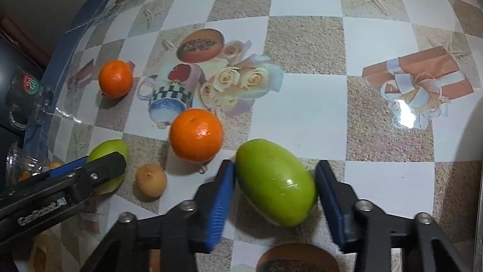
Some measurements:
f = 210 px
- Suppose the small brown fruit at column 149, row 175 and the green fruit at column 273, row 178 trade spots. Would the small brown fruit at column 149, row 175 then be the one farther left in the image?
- No
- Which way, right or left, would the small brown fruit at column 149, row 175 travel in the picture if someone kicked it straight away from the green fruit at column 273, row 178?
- Left
